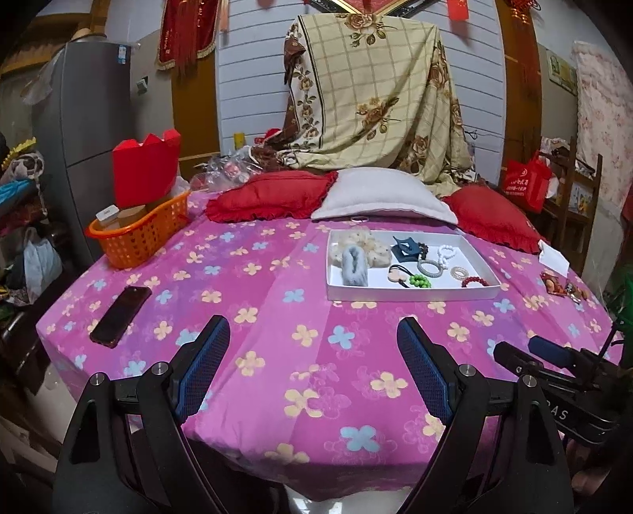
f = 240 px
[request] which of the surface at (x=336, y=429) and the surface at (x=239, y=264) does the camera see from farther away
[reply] The surface at (x=239, y=264).
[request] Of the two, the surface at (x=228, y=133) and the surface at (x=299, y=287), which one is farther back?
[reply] The surface at (x=228, y=133).
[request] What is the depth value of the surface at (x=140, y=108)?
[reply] 1.173 m.
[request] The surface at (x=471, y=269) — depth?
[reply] 0.462 m.
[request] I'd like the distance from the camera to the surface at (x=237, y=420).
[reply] 0.223 m.
